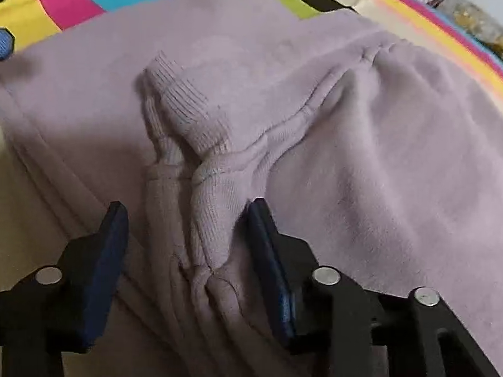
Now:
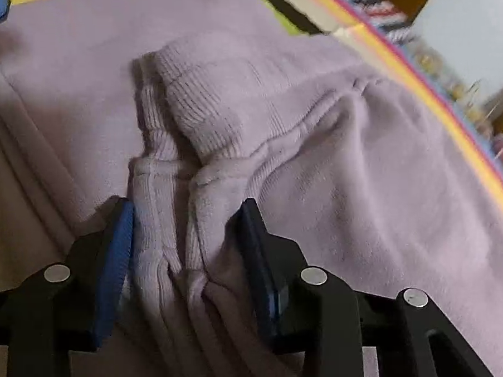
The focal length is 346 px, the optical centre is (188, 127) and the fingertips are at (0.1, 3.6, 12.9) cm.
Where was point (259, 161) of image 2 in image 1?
[260, 153]
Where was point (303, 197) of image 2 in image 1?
[307, 182]
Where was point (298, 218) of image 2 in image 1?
[304, 205]
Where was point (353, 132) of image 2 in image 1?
[358, 107]
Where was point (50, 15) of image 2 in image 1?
[63, 49]
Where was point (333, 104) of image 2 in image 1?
[337, 81]
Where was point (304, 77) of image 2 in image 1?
[304, 60]
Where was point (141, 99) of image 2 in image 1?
[146, 111]
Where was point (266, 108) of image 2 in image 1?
[263, 99]
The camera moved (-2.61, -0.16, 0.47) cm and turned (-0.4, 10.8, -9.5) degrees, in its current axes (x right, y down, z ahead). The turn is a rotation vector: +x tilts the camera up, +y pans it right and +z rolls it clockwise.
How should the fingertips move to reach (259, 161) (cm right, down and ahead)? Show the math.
Match in image 1: (260, 153)
Lens distortion: small
With the camera's turn undone = (260, 153) rotated by (0.4, -10.8, 9.5) degrees = (189, 156)
Disparity in x = 189 − 259 = -70 px
Pixels from centre = 189 − 188 = 1 px
Depth = (focal length × move right − pixels from centre × move ahead) / disparity = (346 × (-2.61) − 1 × 0.47) / (-70) = (-903.06 − 0.47) / (-70) = -903.53 / (-70) = 12.9 cm
Right of the camera = (x − centre x) × depth / focal length = (259 − 188) × 12.9 / 346 = 2.6 cm
Down from the camera = (y − centre y) × depth / focal length = (161 − 127) × 12.9 / 346 = 1.3 cm
Offset = (right, down, depth) − fingertips = (2.6, 1.3, 12.9) − (0.1, 3.6, 12.9) = (2.5, -2.3, 0.0) cm
Would the fingertips close on that exact spot? no
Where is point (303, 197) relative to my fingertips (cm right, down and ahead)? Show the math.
Match in image 1: (307, 182)
Lens distortion: small
With the camera's turn undone = (307, 182) rotated by (0.4, -10.8, 9.5) degrees = (228, 190)
Disparity in x = 228 − 303 = -75 px
Pixels from centre = 228 − 188 = 40 px
Depth = (focal length × move right − pixels from centre × move ahead) / disparity = (346 × (-2.61) − 40 × 0.47) / (-75) = (-903.06 − 18.8) / (-75) = -921.86 / (-75) = 12.3 cm
Right of the camera ≈ 4.3 cm
Down from the camera ≈ 2.6 cm
Offset = (right, down, depth) − fingertips = (4.3, 2.6, 12.3) − (0.1, 3.6, 12.9) = (4.2, -1.0, -0.6) cm
Would the fingertips close on that exact spot? maybe
